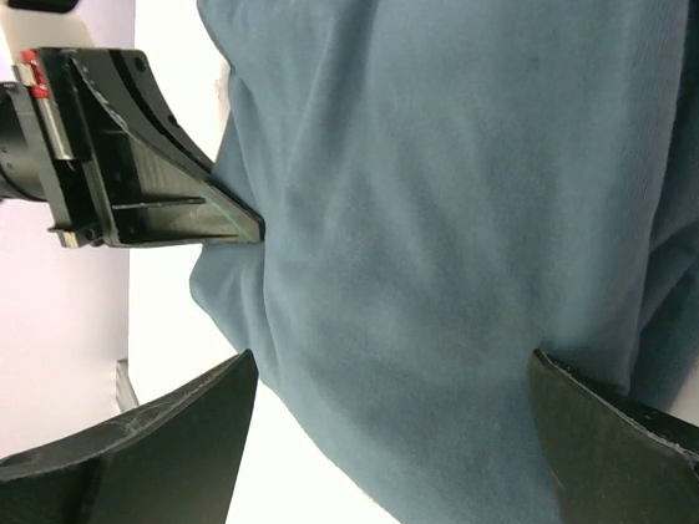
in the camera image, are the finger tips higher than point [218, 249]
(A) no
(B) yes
(A)
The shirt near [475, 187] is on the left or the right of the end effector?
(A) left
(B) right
(B)
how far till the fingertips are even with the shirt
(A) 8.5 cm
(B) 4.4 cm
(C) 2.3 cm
(B)
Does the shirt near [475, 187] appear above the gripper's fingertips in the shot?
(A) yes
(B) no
(A)
